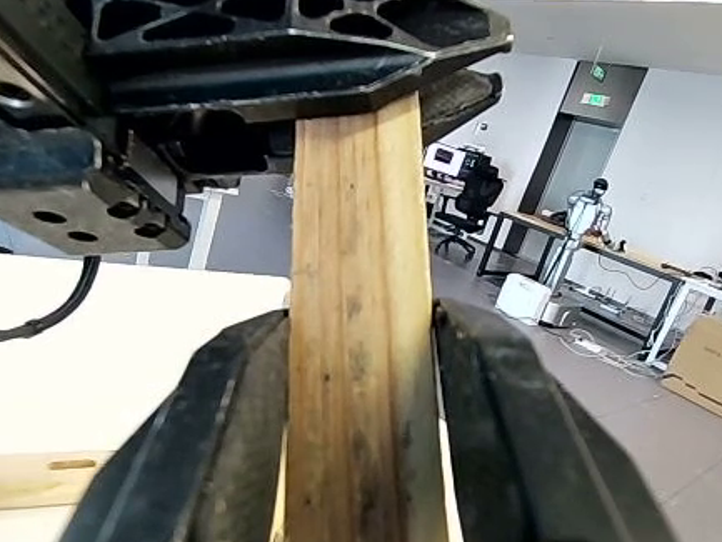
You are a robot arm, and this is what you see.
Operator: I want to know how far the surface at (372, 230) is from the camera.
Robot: It's about 0.099 m away.
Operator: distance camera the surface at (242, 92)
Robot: Depth: 0.102 m.
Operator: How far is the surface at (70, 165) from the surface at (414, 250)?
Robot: About 0.068 m.
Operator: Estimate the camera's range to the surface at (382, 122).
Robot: About 0.102 m.
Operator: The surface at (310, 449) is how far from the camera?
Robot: 0.089 m from the camera.
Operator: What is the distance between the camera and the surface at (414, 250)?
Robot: About 0.098 m.
